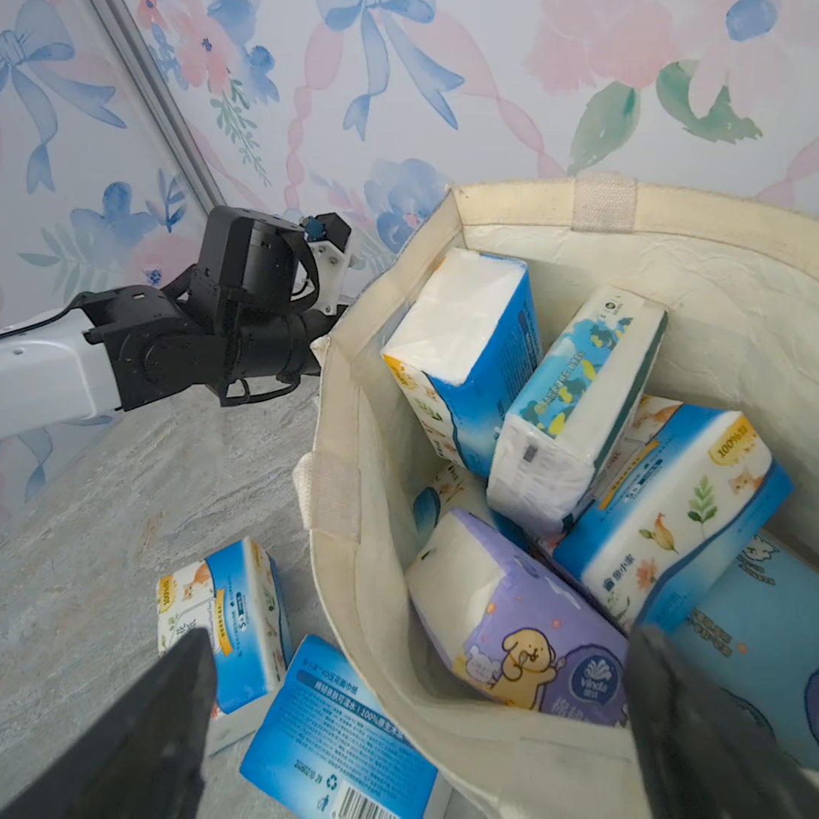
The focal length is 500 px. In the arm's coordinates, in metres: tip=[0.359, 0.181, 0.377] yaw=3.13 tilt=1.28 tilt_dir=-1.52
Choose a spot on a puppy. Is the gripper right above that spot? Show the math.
Puppy: pixel (525, 670)
Spot straight below the gripper: (493, 776)
Offset right in the image ~ 0.013 m
Offset up in the image ~ 0.044 m
Image right, in the arm's axes = (cos(yaw), sin(yaw)) = (cos(3.13), sin(3.13)) = (-1.000, 0.012)
Image up, in the arm's axes = (-sin(yaw), cos(yaw)) = (-0.012, -1.000)
Move = offset right * image right + offset up * image up = 0.013 * (-1.000, 0.012) + 0.044 * (-0.012, -1.000) = (-0.014, -0.044) m
Goal = tip + move = (0.359, 0.181) + (-0.014, -0.044) = (0.345, 0.137) m
Distance to move = sqrt((-0.014)**2 + (-0.044)**2) = 0.046 m
Lined up (within 0.02 m)? 0.046 >= 0.02, so no
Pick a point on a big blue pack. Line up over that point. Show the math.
Big blue pack: pixel (786, 643)
Spot straight below the gripper: (493, 776)
Offset right in the image ~ 0.164 m
Offset up in the image ~ 0.077 m
Image right, in the arm's axes = (cos(yaw), sin(yaw)) = (cos(3.13), sin(3.13)) = (-1.000, 0.012)
Image up, in the arm's axes = (-sin(yaw), cos(yaw)) = (-0.012, -1.000)
Move = offset right * image right + offset up * image up = 0.164 * (-1.000, 0.012) + 0.077 * (-0.012, -1.000) = (-0.165, -0.075) m
Goal = tip + move = (0.359, 0.181) + (-0.165, -0.075) = (0.194, 0.106) m
Distance to move = sqrt((-0.165)**2 + (-0.075)**2) = 0.181 m
Lined up before moving (within 0.02 m)? 0.181 >= 0.02, so no
